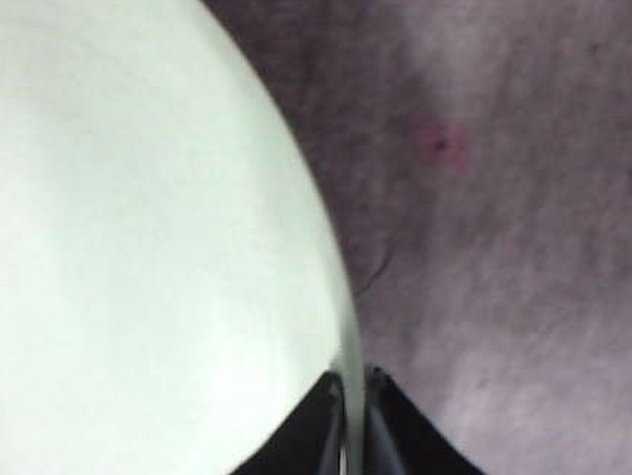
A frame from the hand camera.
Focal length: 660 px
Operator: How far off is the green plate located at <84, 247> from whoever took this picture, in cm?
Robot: About 16.2 cm.
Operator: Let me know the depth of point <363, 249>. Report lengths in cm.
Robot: I'd say 14.5 cm.
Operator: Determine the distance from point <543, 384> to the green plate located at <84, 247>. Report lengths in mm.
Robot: Straight line: 110 mm.
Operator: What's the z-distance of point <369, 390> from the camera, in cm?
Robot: About 11.9 cm from the camera.
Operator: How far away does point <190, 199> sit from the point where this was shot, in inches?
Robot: Around 5.9 in.
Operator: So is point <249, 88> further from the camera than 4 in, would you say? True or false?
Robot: True.
